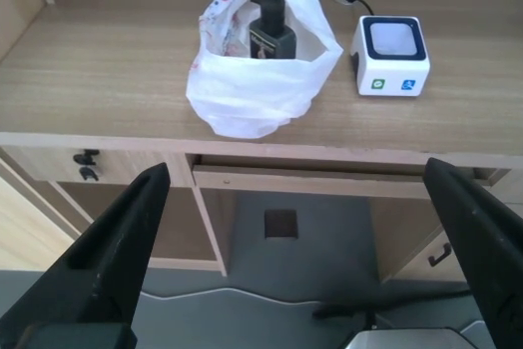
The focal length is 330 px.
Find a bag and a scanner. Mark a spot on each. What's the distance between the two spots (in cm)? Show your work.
Bag: pixel (244, 85), depth ~ 36.8 cm
Scanner: pixel (393, 55), depth ~ 45.4 cm
Offset in the image plane ~ 21.4 cm
Depth offset = 45.4 - 36.8 = 8.6 cm
Distance = sqrt(offset in the image plane**2 + depth offset**2) = sqrt(21.4**2 + 8.6**2) = 23.1 cm
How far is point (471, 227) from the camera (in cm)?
9.9
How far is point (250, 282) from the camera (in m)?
1.031
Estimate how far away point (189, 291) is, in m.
1.015
